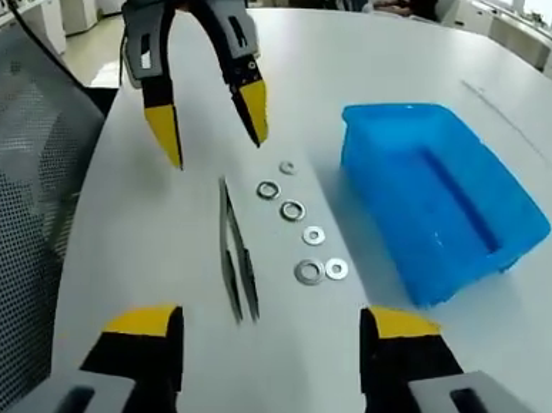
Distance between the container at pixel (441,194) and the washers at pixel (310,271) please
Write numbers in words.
six inches
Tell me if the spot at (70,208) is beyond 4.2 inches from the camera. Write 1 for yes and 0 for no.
1
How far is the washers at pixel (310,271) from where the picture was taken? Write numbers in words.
eight inches
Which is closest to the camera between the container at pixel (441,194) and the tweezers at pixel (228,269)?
the tweezers
